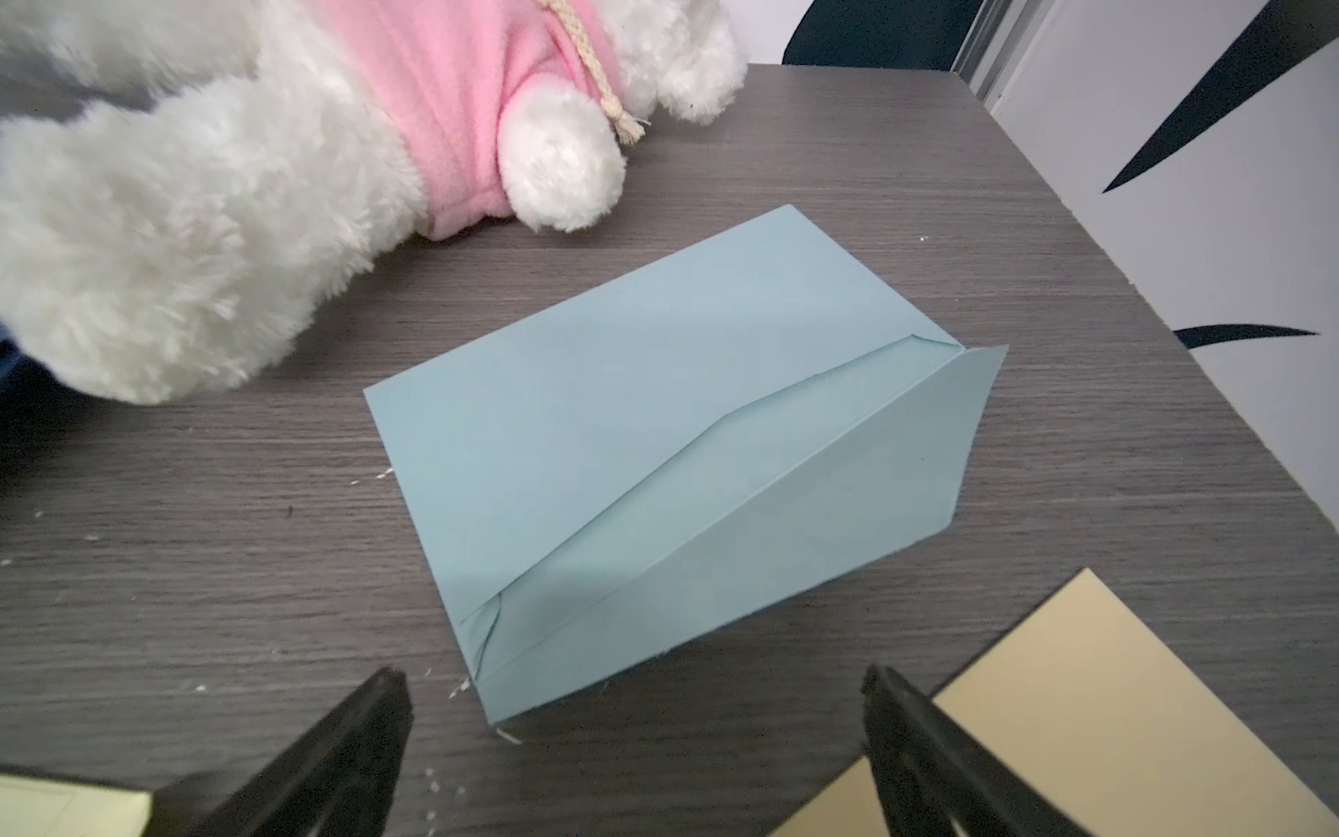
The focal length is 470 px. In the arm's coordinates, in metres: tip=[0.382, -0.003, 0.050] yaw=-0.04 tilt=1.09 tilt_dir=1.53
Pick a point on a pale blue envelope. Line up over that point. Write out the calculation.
Pale blue envelope: pixel (616, 377)
Where the gripper would land: (645, 713)
Error right in the image ≈ -0.012 m
Error up in the image ≈ 0.104 m
Image right, in the arm's axes = (cos(yaw), sin(yaw)) = (cos(-0.04), sin(-0.04)) = (0.999, -0.040)
Image up, in the arm's axes = (-sin(yaw), cos(yaw)) = (0.040, 0.999)
Move = error right * image right + error up * image up = -0.012 * (0.999, -0.040) + 0.104 * (0.040, 0.999) = (-0.008, 0.104) m
Target = tip + move = (0.382, -0.003) + (-0.008, 0.104) = (0.374, 0.101) m
Length of the move = sqrt((-0.008)^2 + 0.104^2) = 0.104 m
Lined up to begin with (within 0.02 m)? 0.104 >= 0.02, so no
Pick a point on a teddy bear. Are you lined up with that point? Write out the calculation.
Teddy bear: pixel (217, 217)
Where the gripper would land: (645, 713)
Error right in the image ≈ -0.112 m
Error up in the image ≈ 0.094 m
Image right, in the arm's axes = (cos(yaw), sin(yaw)) = (cos(-0.04), sin(-0.04)) = (0.999, -0.040)
Image up, in the arm's axes = (-sin(yaw), cos(yaw)) = (0.040, 0.999)
Move = error right * image right + error up * image up = -0.112 * (0.999, -0.040) + 0.094 * (0.040, 0.999) = (-0.108, 0.098) m
Target = tip + move = (0.382, -0.003) + (-0.108, 0.098) = (0.274, 0.095) m
Length of the move = sqrt((-0.108)^2 + 0.098^2) = 0.146 m
Lined up (within 0.02 m)? 0.146 >= 0.02, so no
